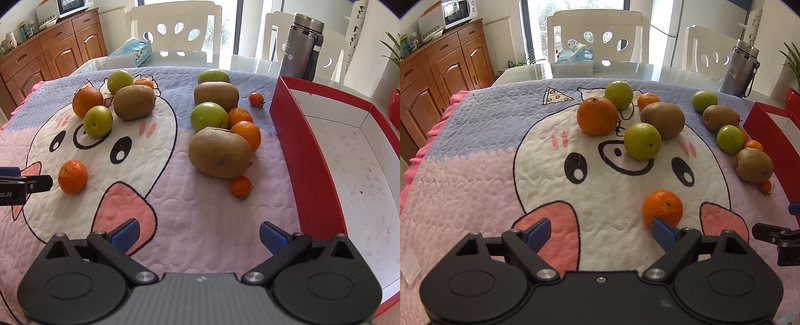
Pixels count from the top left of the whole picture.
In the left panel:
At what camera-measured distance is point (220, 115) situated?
0.714 ft

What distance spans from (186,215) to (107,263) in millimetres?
119

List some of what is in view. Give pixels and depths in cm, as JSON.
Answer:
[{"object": "red box", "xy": [312, 160], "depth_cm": 15.2}]

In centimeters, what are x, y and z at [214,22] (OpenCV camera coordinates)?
(4.8, -54.8, 49.3)

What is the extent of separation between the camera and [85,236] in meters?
0.162

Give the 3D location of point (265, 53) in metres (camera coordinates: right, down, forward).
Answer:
(0.229, -0.436, 0.526)

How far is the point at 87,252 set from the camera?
7.3 cm

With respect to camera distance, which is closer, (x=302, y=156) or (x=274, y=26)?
(x=302, y=156)

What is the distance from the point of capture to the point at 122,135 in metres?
0.241

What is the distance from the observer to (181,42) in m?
0.557

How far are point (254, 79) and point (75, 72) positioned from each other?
0.592 m

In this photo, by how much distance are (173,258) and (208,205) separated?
0.205 ft

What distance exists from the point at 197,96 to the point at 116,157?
13.9 centimetres

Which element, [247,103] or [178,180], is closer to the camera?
[178,180]

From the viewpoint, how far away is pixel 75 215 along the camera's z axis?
0.174 meters

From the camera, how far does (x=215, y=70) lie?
274mm

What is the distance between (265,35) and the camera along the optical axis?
0.479 metres
